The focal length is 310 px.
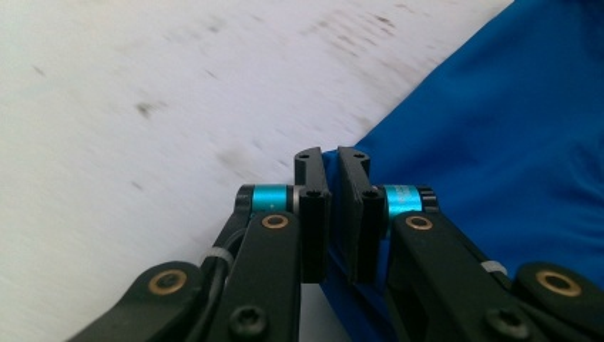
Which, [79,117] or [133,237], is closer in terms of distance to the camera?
[133,237]

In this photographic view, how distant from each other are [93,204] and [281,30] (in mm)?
152

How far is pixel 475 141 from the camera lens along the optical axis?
167 millimetres

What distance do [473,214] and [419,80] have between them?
0.100 meters

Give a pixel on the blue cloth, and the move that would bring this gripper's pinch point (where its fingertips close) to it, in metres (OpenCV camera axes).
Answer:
(500,143), offset (0.100, -0.017, 0.058)

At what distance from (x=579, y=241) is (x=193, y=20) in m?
0.237

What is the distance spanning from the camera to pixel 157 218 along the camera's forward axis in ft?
0.405

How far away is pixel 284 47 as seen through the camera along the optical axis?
19.7 centimetres

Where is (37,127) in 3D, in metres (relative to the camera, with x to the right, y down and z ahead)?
(-0.118, -0.020, 0.137)

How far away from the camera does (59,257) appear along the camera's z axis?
4.33 inches

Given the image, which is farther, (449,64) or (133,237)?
(449,64)

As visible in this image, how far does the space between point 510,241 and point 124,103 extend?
0.188 m

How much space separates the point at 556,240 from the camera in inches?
5.19

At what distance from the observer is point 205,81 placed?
16.9 centimetres

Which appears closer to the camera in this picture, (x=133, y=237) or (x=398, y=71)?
(x=133, y=237)

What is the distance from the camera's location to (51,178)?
0.125 metres

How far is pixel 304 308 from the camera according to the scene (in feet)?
0.353

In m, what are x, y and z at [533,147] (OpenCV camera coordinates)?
(0.127, -0.013, 0.169)
